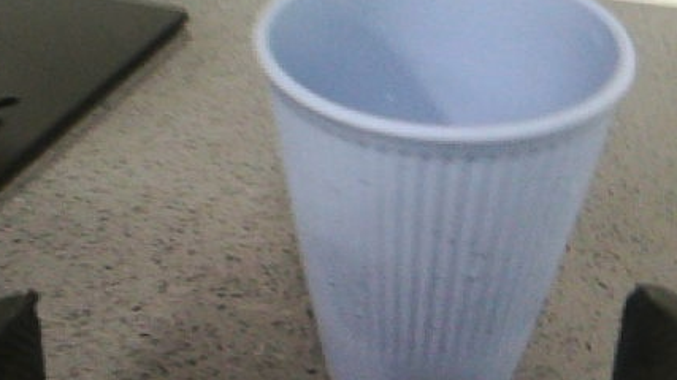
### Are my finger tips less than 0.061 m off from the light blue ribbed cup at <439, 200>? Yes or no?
Yes.

